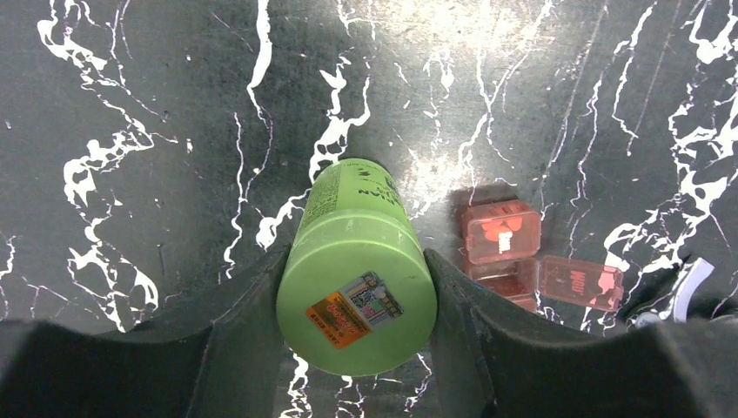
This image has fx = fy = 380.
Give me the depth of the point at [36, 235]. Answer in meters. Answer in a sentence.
The point at [36, 235] has a depth from the camera of 0.219 m.
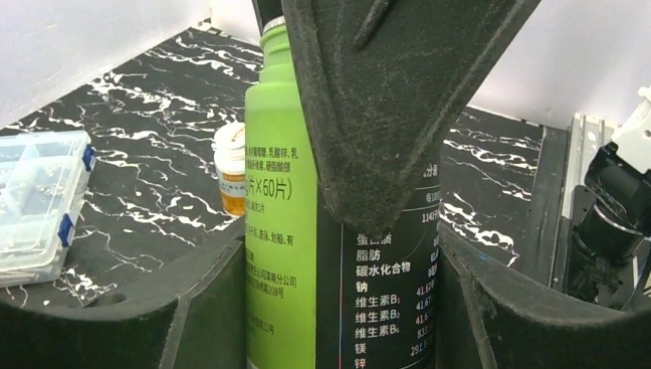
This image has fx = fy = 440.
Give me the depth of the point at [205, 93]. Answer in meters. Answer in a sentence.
The point at [205, 93] has a depth from the camera of 0.716 m.
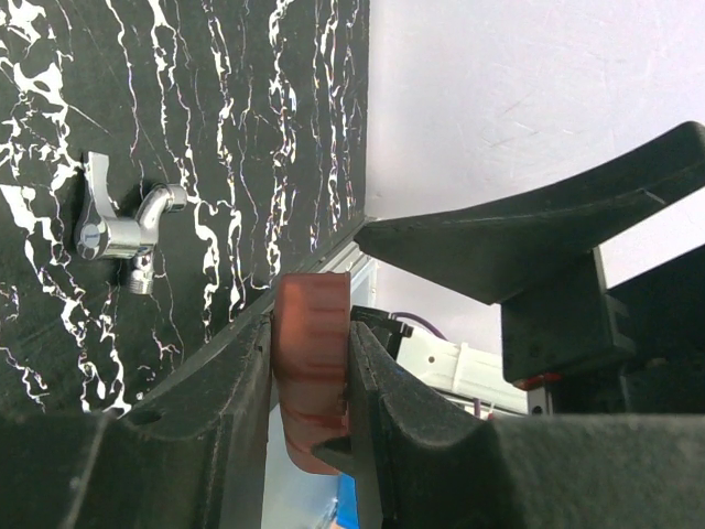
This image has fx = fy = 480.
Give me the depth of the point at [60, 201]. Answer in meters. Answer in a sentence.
The point at [60, 201] has a depth from the camera of 0.272 m.
